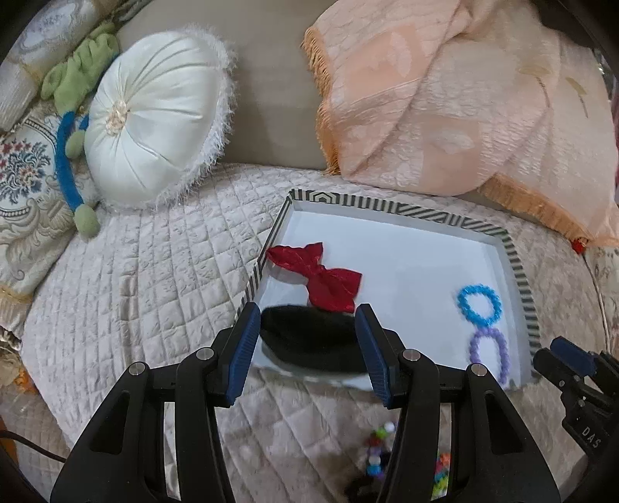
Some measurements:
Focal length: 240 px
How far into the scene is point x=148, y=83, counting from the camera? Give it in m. 0.255
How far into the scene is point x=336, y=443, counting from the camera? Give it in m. 0.156
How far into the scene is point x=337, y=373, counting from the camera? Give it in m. 0.178
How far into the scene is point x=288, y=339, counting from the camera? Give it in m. 0.183
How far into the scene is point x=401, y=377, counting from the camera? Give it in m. 0.068
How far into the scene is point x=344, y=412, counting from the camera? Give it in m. 0.176
